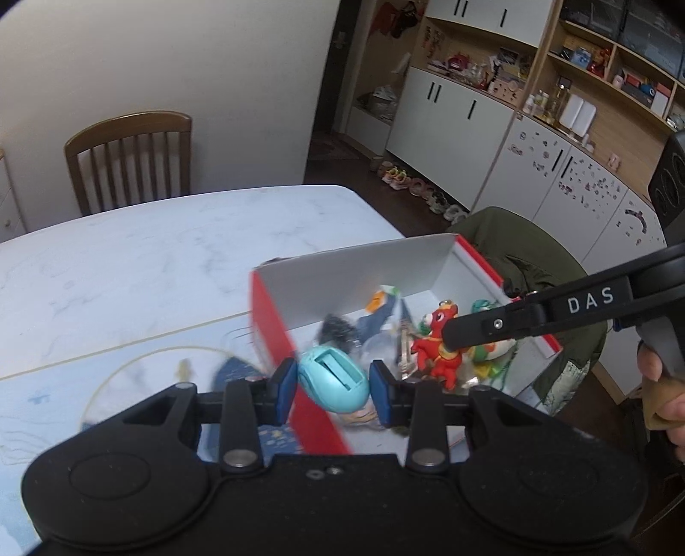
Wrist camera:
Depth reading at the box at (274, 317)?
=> Approximately 25.2 cm.
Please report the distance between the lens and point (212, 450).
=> Approximately 25.6 cm.
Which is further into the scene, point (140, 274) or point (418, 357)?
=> Point (140, 274).
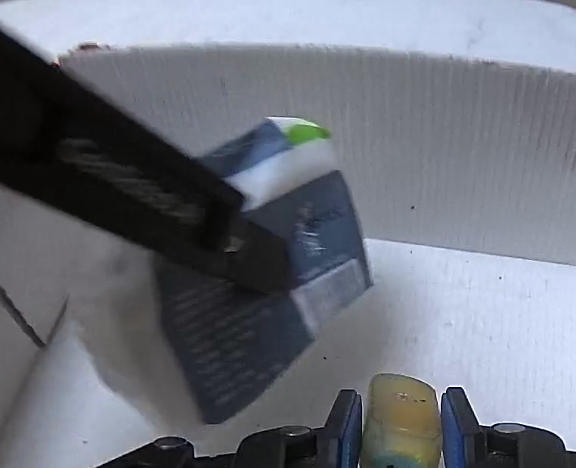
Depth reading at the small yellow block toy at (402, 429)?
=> Approximately 12.2 cm.
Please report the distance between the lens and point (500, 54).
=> Approximately 40.0 cm.
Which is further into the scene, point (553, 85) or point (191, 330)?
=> Point (553, 85).
